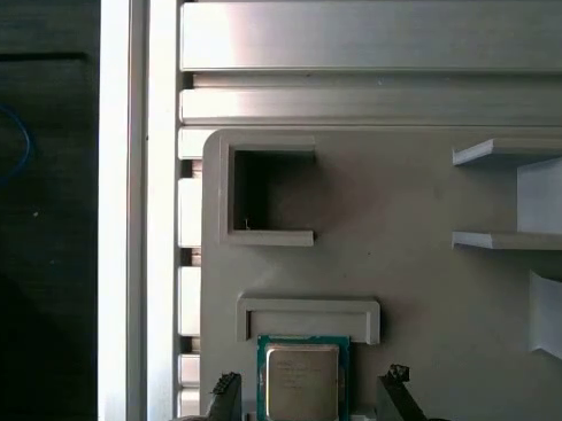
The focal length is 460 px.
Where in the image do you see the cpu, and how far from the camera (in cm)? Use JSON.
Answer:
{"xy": [302, 381], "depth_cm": 18.3}

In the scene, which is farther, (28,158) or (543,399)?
(28,158)

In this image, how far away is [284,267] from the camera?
19.8 centimetres

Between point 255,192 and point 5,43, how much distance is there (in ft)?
3.913

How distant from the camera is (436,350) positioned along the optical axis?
0.195 meters

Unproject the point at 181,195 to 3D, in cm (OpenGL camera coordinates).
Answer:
(-4.5, 0.7, -20.8)

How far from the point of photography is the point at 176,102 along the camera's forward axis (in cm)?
20.8

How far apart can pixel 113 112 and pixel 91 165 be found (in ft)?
3.119

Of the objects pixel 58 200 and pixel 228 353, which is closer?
pixel 228 353

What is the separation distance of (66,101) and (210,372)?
1.067 m

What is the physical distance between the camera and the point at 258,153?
171mm

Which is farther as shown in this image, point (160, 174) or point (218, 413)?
point (160, 174)

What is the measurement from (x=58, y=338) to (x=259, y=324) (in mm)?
1065

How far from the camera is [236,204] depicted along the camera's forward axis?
16.7 cm

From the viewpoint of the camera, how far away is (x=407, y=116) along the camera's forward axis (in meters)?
0.204

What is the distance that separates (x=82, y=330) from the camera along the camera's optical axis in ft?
3.533

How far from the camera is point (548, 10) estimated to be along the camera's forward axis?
20.0 centimetres

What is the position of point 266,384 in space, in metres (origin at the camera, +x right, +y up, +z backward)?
(-0.006, -0.071, -0.185)
